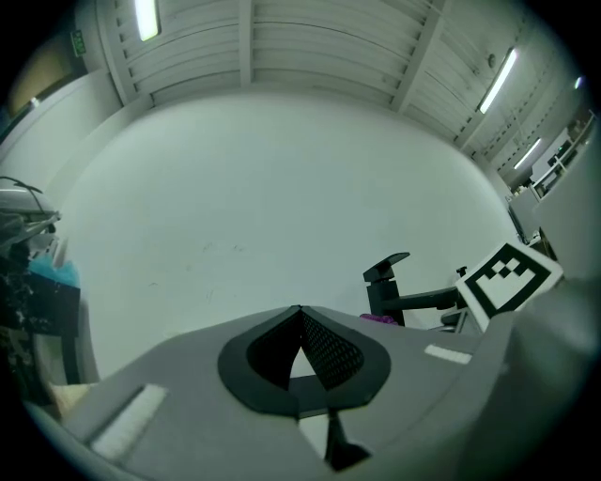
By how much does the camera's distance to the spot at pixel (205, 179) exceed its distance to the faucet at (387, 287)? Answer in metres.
0.135 meters
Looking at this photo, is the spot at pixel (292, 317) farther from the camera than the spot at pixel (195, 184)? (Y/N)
N
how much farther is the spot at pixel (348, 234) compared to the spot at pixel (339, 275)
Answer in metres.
0.044 meters
